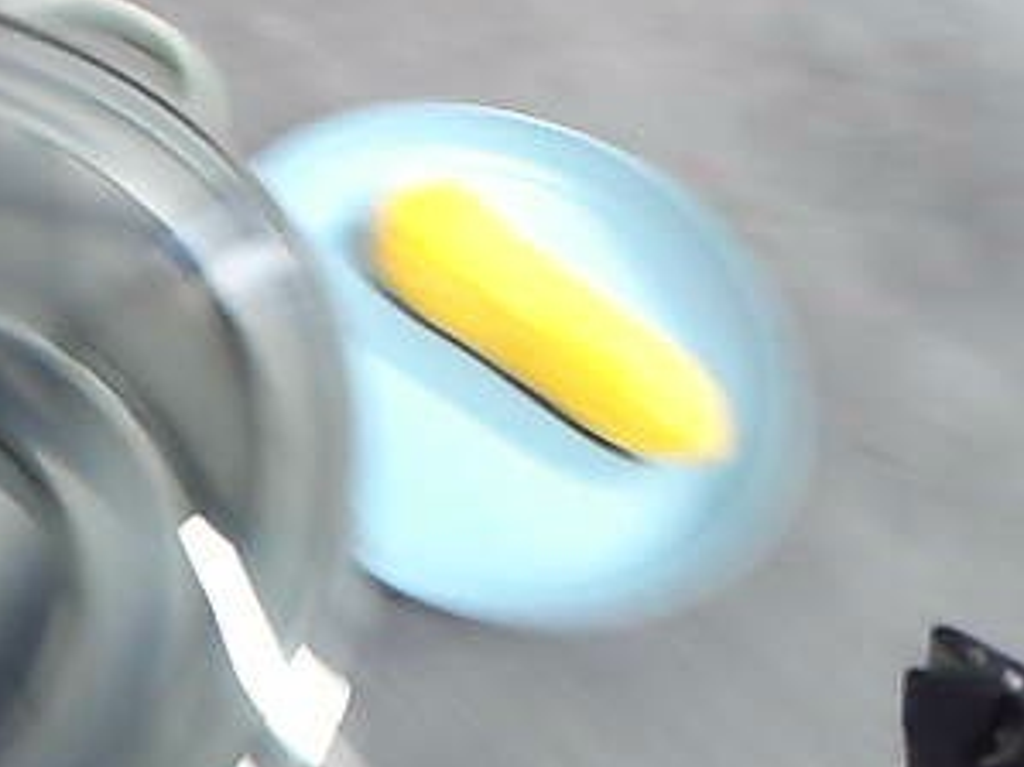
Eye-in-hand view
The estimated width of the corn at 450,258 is 0.039 m.
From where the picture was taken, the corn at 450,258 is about 0.501 m away.
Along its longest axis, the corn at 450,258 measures 0.139 m.
